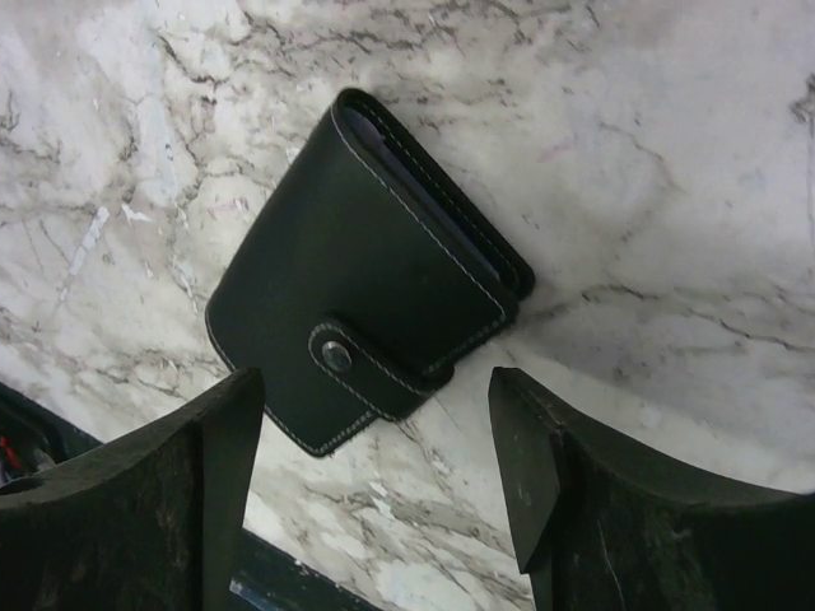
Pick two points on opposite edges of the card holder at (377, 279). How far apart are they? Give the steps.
Real size ≈ 7.3 cm
Opposite edges: (270, 199), (441, 386)
Apparent size = √((441 − 270)² + (386 − 199)²) = 253 px
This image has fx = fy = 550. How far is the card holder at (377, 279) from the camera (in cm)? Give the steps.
Distance = focal length × real size / apparent size = 550 × 7.3 / 253 = 15.9 cm
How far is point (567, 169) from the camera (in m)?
0.134
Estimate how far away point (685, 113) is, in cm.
11.7
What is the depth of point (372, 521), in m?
0.241
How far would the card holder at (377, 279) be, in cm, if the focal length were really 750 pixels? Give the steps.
Distance = focal length × real size / apparent size = 750 × 7.3 / 253 = 21.6 cm
